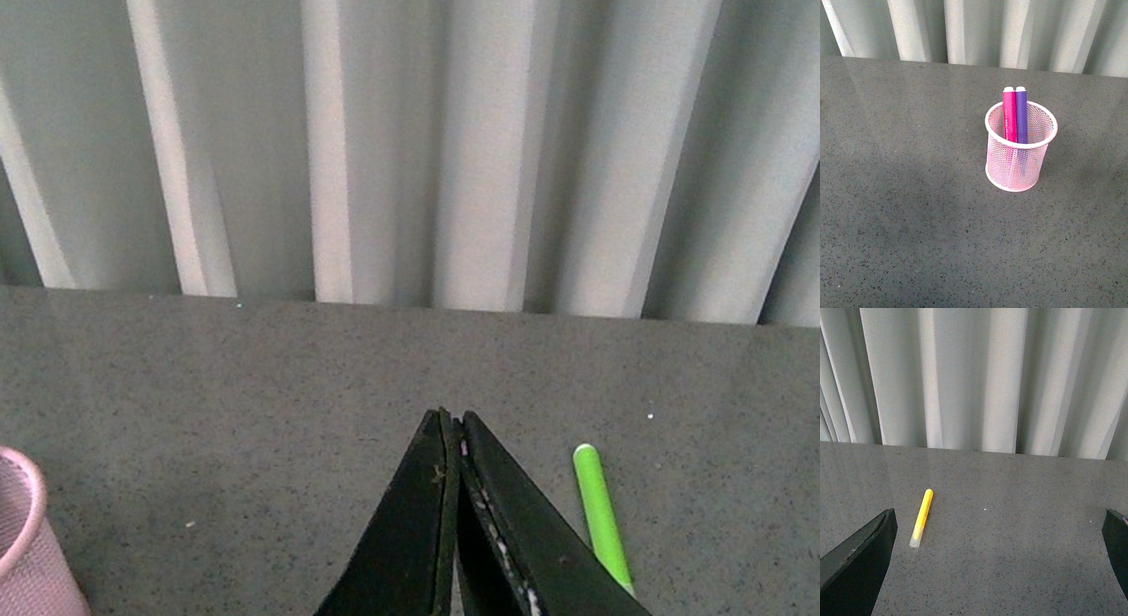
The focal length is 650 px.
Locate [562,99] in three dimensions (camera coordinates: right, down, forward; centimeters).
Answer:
(12.0, -16.4, 50.7)

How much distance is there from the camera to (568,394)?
485 millimetres

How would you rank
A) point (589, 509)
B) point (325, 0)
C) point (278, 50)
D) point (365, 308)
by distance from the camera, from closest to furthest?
point (589, 509) < point (325, 0) < point (278, 50) < point (365, 308)

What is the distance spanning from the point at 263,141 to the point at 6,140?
0.652 feet

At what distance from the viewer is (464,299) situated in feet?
1.898

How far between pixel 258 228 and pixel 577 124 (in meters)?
0.284

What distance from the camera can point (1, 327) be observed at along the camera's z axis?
528mm

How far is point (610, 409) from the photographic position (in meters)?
0.472

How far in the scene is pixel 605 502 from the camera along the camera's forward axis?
0.386 metres

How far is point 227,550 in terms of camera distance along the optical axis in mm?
362

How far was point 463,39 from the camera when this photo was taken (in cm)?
46.0

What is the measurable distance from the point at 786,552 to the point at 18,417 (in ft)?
1.621

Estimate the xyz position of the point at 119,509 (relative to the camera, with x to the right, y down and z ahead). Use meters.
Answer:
(-0.174, 0.121, 0.382)

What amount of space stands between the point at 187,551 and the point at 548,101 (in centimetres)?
38.8

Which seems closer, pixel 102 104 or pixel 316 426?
pixel 316 426

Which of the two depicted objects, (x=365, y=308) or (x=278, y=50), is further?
(x=365, y=308)

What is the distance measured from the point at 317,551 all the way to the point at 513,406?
6.99 inches

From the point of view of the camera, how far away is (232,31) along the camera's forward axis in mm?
467

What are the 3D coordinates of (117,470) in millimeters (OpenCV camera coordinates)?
(-187, 104, 408)

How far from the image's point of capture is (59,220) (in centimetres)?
53.6

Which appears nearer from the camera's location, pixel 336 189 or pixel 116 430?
pixel 116 430

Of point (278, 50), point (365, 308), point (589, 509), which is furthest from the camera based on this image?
point (365, 308)

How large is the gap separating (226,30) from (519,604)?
48.5cm
